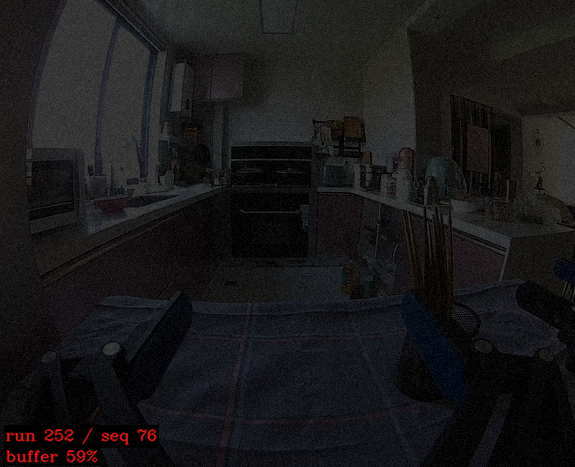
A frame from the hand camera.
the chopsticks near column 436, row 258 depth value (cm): 28
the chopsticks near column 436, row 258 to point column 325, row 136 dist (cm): 272
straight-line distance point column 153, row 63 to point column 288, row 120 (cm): 161
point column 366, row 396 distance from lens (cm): 24
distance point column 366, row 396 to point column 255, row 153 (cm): 269
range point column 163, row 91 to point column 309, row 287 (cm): 222
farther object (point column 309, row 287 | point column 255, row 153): point column 255, row 153
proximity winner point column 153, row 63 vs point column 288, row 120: point column 153, row 63
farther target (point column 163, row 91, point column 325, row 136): point column 325, row 136
